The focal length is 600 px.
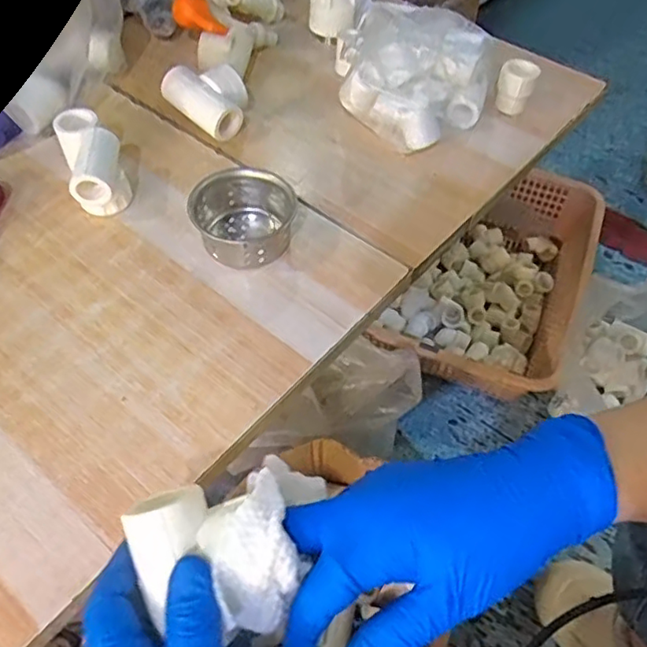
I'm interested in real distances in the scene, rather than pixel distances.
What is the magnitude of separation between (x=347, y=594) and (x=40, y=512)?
185 millimetres

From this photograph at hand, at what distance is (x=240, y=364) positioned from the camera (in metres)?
0.389

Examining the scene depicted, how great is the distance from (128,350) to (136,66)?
0.348 meters

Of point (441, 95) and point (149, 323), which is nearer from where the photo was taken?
point (149, 323)

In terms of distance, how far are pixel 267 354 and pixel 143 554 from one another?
16.6 centimetres

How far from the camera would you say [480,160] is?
523 mm

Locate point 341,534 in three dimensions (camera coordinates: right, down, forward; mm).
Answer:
(8, 89, 254)

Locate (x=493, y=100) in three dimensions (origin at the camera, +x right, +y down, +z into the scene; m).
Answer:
(0.162, -0.212, 0.571)

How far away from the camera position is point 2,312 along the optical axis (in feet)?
1.347

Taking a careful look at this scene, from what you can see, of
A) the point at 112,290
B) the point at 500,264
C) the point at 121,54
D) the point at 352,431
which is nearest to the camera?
the point at 112,290

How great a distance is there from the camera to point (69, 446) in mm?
351

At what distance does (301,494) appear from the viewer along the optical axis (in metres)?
0.298

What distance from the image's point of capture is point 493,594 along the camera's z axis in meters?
0.249

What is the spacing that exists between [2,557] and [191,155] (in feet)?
1.112

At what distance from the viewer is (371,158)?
519mm

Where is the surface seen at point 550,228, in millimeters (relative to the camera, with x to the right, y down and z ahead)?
(409, -171, 1079)

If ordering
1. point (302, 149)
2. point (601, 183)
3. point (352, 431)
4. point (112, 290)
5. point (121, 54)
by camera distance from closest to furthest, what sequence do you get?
point (112, 290) → point (302, 149) → point (121, 54) → point (352, 431) → point (601, 183)

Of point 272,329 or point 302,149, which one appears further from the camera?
point 302,149

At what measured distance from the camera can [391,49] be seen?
50.5cm

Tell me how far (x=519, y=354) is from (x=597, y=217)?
0.317 meters

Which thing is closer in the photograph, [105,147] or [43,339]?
[43,339]

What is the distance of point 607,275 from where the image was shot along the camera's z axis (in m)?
1.098

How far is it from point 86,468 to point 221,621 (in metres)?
0.151
